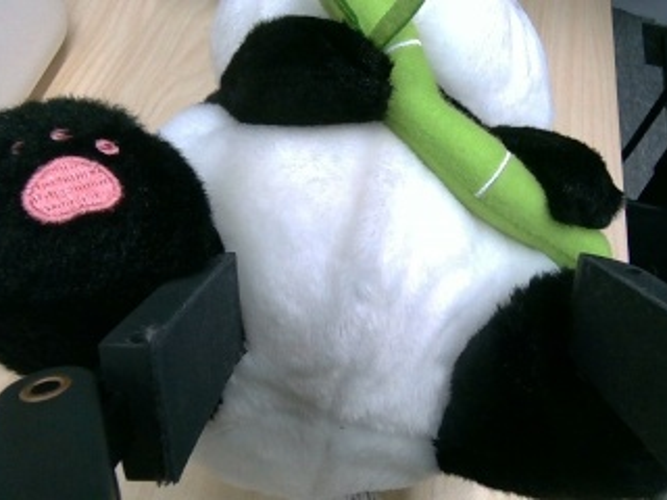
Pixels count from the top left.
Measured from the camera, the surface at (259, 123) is 10 cm away.
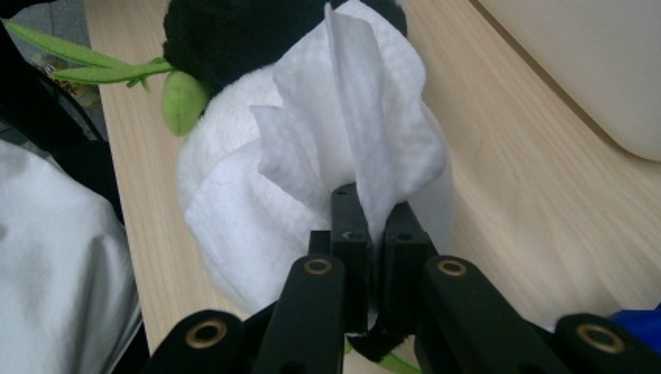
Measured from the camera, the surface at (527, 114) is 23 cm away.
